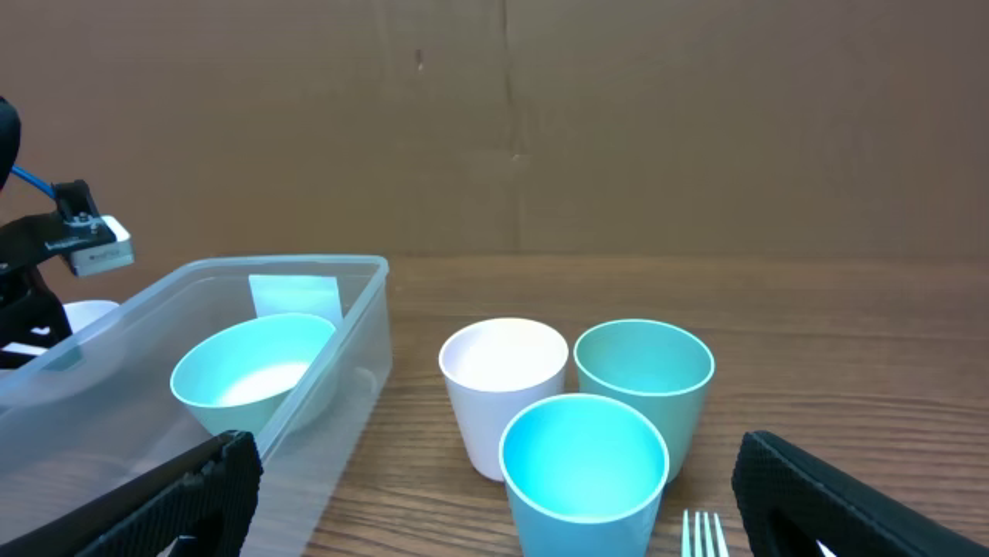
- Sideways adjustment for the bowl near (235, 376)? In centimeters, please. No need to be exact.
- left 21 centimeters
- Sideways adjustment for the container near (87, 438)? In centimeters, please. No need to be exact.
- left 26 centimeters
